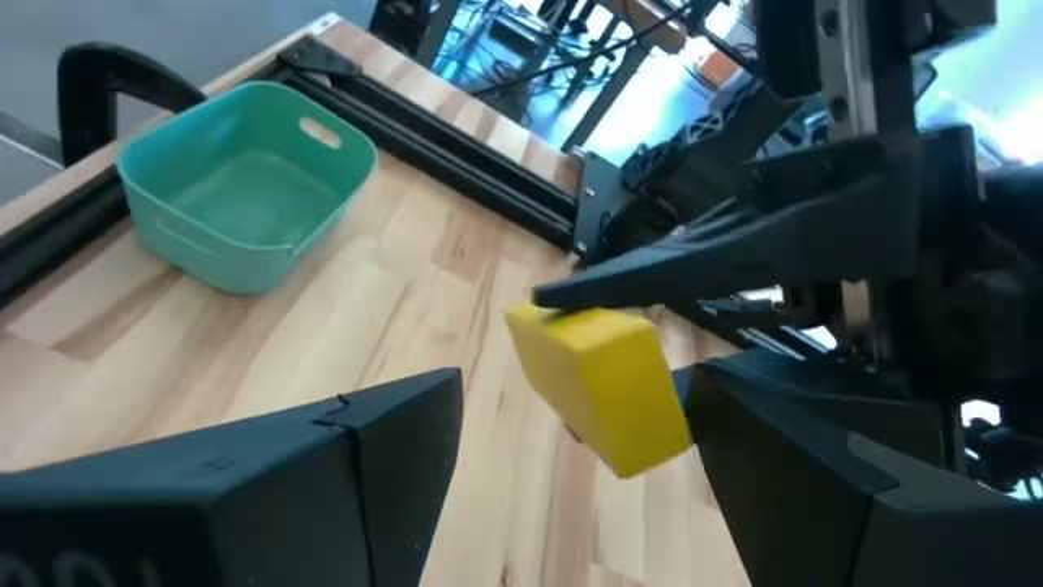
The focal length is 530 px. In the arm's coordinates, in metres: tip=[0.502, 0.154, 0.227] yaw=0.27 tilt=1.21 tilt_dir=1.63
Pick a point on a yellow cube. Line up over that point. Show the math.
Yellow cube: at (595, 367)
Spot straight below the gripper: (575, 391)
Gap right in the image ≈ -0.008 m (measured parallel to the ground, though from here the point appears right of the landing spot)
Gap up in the image ≈ -0.009 m (measured parallel to the ground, though from here the point appears above the landing spot)
Image right, in the arm's axes = (cos(yaw), sin(yaw)) = (cos(0.27), sin(0.27)) = (0.964, 0.267)
Image up, in the arm's axes = (-sin(yaw), cos(yaw)) = (-0.267, 0.964)
Move = gap right × image right + gap up × image up = -0.008 × (0.964, 0.267) + (-0.009) × (-0.267, 0.964) = (-0.005, -0.011) m
New position = tip + move = (0.502, 0.154) + (-0.005, -0.011) = (0.497, 0.143) m
Distance to move = √((-0.005)² + (-0.011)²) = 0.012 m
Lined up before moving (within 0.02 m)? 0.012 < 0.02, so yes
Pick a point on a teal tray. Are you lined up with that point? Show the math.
Teal tray: at (245, 173)
Spot straight below the gripper: (575, 391)
Gap right in the image ≈ -0.140 m
Gap up in the image ≈ 0.282 m
Image right, in the arm's axes = (cos(yaw), sin(yaw)) = (cos(0.27), sin(0.27)) = (0.964, 0.267)
Image up, in the arm's axes = (-sin(yaw), cos(yaw)) = (-0.267, 0.964)
Move = gap right × image right + gap up × image up = -0.140 × (0.964, 0.267) + 0.282 × (-0.267, 0.964) = (-0.210, 0.234) m
New position = tip + move = (0.502, 0.154) + (-0.210, 0.234) = (0.292, 0.388) m
Distance to move = √((-0.210)² + 0.234²) = 0.314 m
Lined up (within 0.02 m)? 0.314 ≥ 0.02, so no
